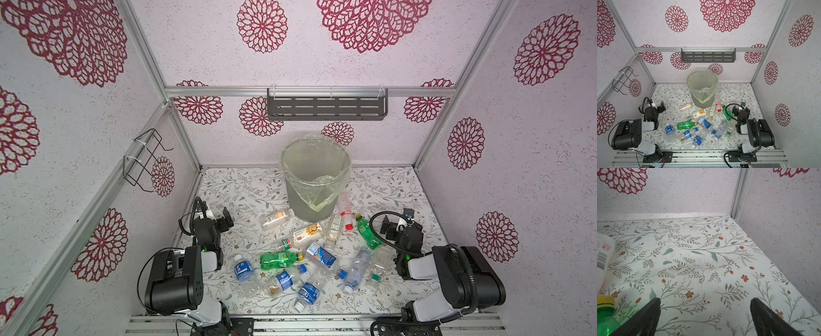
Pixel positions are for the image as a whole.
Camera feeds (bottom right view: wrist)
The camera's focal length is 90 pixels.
(1) What planar nudge makes the fingers point straight at the yellow-capped green bottle at pixel (597,316)?
Solution: 14 cm left, 4 cm down
(2) please estimate depth for the yellow-capped green bottle at pixel (597,316)
Solution: 12 cm
